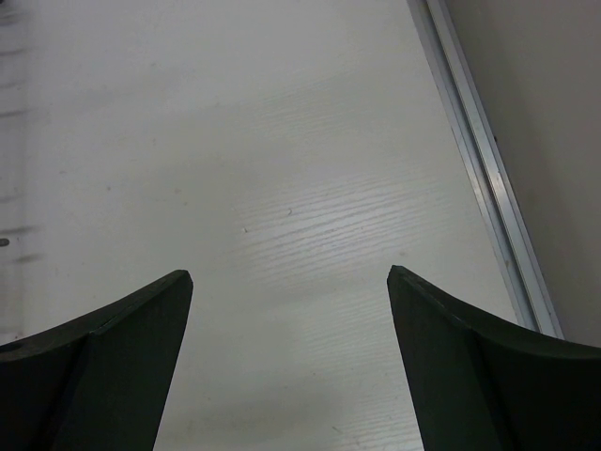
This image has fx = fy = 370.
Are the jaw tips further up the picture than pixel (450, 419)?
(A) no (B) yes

B

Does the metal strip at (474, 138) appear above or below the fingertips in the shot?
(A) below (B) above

B

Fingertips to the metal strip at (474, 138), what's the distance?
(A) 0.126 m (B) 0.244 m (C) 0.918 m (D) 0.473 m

B

